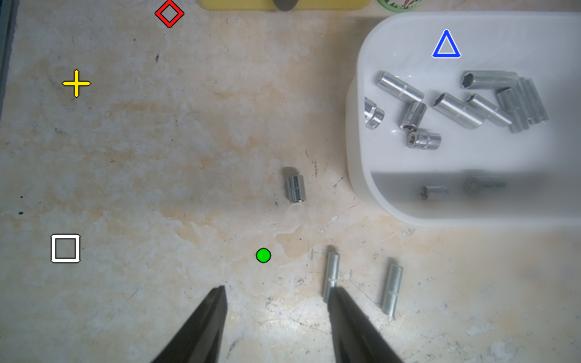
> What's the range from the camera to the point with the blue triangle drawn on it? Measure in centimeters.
18.9 cm
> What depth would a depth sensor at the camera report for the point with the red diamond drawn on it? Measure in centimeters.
23.5 cm
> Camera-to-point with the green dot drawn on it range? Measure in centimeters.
21.2 cm
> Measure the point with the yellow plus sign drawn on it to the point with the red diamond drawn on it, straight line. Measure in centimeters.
12.7 cm
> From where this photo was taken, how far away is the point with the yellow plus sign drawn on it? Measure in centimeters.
22.6 cm
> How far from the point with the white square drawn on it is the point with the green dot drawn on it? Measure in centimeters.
20.5 cm
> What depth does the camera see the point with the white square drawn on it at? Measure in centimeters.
20.9 cm
